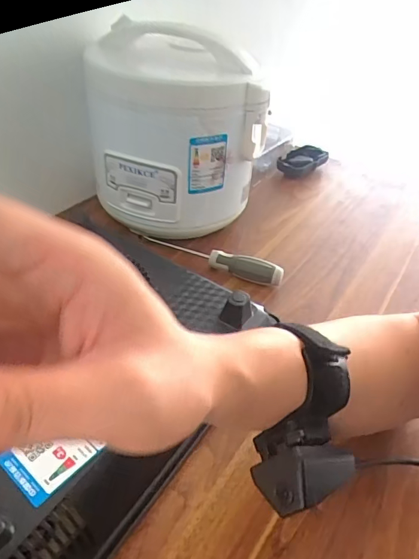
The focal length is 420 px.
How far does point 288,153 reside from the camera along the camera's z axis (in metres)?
0.750

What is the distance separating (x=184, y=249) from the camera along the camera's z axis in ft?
1.731

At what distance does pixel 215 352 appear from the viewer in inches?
7.50

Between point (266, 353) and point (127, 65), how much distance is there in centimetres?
43.2

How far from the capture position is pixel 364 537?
29.7 centimetres

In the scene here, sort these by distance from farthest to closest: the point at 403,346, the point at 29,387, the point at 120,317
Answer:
the point at 403,346, the point at 120,317, the point at 29,387

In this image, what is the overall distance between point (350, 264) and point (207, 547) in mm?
380

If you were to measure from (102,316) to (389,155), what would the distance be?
69.7cm

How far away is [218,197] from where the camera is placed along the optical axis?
0.509 m

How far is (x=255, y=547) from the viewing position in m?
0.287

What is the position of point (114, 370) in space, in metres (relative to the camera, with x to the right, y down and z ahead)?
(-0.029, 0.028, 0.128)

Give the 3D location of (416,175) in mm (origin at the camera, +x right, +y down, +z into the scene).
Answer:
(355, -179, 721)

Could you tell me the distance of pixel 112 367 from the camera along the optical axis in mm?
129

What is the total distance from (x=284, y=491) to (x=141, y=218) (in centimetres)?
36.8

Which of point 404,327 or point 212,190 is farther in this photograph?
point 212,190

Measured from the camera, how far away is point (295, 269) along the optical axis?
524mm

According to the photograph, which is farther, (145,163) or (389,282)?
(389,282)

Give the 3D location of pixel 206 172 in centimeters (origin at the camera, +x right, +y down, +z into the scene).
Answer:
(-0.3, -12.1, 47.8)

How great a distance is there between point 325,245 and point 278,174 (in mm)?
204

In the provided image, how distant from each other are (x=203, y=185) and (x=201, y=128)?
0.063 metres

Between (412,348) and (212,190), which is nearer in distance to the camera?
(412,348)

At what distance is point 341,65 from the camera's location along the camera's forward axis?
0.483 m

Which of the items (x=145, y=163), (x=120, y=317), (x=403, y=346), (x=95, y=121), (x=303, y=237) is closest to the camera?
(x=120, y=317)
